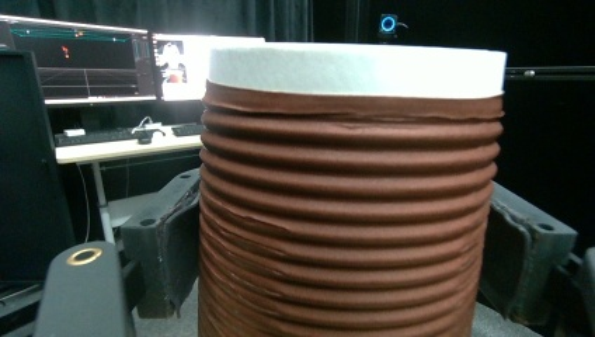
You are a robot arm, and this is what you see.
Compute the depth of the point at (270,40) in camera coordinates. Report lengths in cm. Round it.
211 cm
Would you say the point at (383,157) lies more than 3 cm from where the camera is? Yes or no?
yes
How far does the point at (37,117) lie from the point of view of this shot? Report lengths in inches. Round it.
45 in
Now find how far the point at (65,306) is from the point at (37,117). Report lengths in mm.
1457 mm
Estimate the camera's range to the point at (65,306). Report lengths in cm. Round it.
5 cm
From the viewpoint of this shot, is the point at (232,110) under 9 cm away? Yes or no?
yes
